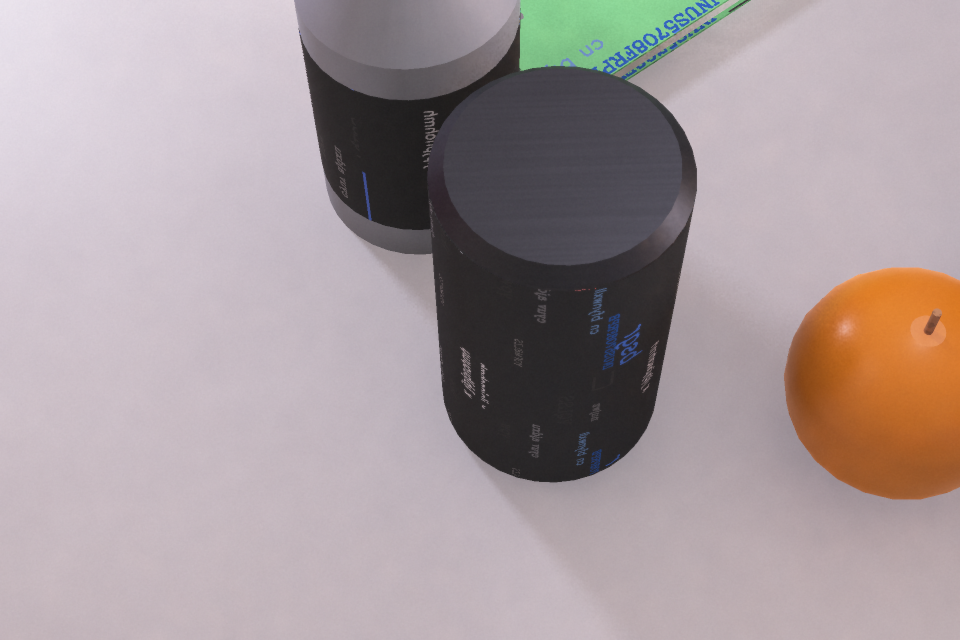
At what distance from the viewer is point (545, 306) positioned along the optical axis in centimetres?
37.2

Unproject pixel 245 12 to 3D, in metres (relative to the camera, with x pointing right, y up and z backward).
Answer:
(-0.084, 0.111, -0.559)

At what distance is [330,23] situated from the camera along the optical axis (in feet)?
1.40

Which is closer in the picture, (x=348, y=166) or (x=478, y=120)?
(x=478, y=120)

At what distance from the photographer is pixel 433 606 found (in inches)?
17.70

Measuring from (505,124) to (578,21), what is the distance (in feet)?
0.56

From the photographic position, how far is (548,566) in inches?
17.92

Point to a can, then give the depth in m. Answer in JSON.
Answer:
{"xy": [556, 266], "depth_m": 0.363}

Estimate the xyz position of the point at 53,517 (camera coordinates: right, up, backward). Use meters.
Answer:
(-0.127, -0.059, -0.464)

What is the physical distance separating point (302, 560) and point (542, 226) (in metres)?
0.14

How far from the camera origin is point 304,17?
432 mm

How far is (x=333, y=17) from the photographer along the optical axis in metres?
0.42

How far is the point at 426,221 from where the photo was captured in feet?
1.61

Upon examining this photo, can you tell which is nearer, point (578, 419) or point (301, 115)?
point (578, 419)

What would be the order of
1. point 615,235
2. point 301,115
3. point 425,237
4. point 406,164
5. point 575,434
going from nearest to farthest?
point 615,235
point 575,434
point 406,164
point 425,237
point 301,115

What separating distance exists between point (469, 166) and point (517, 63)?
0.311ft

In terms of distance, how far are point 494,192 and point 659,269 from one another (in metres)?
0.04

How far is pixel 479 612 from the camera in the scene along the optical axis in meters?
0.45
